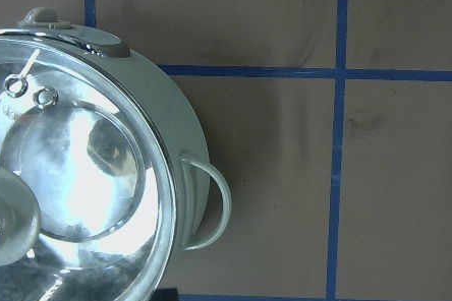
1. Identify whether the end effector should move up or down in the wrist image to point at the lid at <45, 116>.
up
2. How much lateral travel brings the tool tip in line with the lid at <45, 116> (metres)? No need to be exact. Use signs: + is right.
-0.22
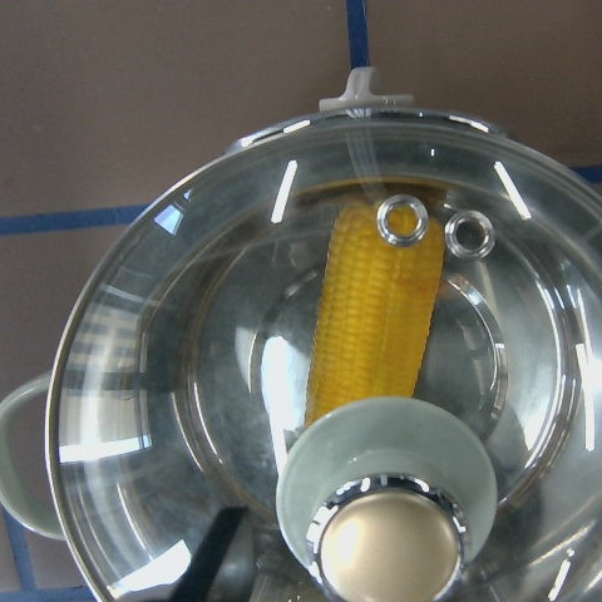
3. Identify whether the end effector should move up or down in the wrist image to point at the corn at <379, 287>.
up
4. How much lateral travel brings the tool tip in line with the lid at <559, 348> (metres)? No need to be exact. Positive means right.
+0.07
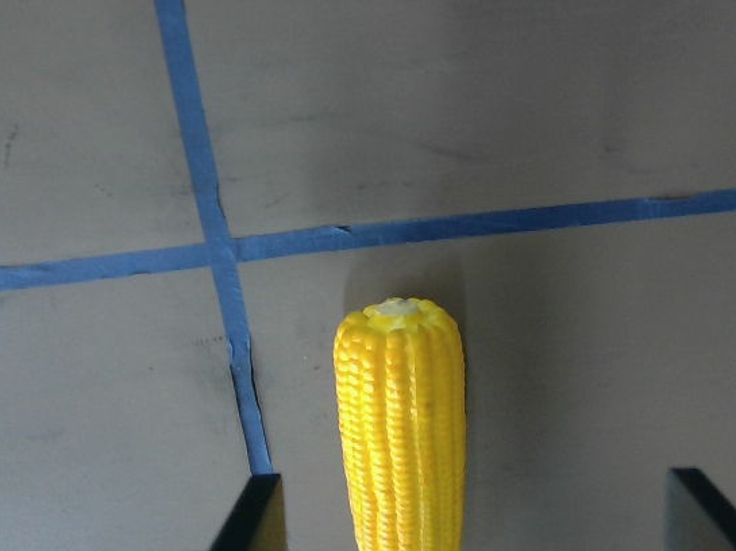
5. Identify whether the end effector should move up or down in the wrist image to point at the corn at <397, 347>.
up
6. How much lateral travel brings the tool tip in line with the corn at <397, 347> (metres)? No need to be exact. Positive means right.
-0.02
